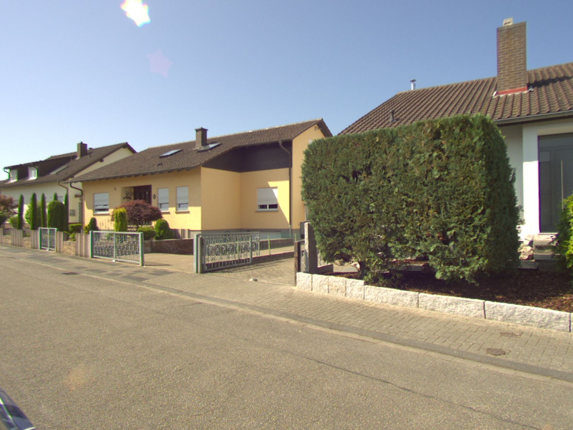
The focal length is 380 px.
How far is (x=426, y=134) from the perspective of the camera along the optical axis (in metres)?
5.96

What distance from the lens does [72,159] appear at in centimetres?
3974

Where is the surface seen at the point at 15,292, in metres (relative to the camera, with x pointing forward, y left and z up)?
(8.12, 5.75, -1.59)

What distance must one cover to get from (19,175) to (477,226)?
1811 inches

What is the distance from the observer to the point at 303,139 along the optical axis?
21161mm

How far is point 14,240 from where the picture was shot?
22094 mm

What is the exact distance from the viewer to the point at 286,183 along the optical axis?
20.3 m

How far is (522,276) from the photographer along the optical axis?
243 inches

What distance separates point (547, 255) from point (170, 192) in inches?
705

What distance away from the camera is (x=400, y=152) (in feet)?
20.5

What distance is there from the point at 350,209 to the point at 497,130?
2.70 meters

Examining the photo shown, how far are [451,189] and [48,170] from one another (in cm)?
4172

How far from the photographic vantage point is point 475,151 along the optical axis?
541 cm

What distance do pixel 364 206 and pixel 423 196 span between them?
115 cm

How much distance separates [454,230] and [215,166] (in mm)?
16495

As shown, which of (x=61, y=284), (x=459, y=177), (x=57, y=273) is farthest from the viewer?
(x=57, y=273)

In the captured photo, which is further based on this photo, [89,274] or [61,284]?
[89,274]

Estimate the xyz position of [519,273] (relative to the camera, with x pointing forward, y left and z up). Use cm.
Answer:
(644, -405, -98)

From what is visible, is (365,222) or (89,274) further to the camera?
(89,274)

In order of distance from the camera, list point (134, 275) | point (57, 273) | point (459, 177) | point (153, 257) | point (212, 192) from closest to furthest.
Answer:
point (459, 177) < point (134, 275) < point (57, 273) < point (153, 257) < point (212, 192)

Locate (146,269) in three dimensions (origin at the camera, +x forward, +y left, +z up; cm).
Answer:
(1165, 429, -162)

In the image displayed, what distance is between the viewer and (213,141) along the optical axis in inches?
1005

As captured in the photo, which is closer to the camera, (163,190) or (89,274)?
(89,274)
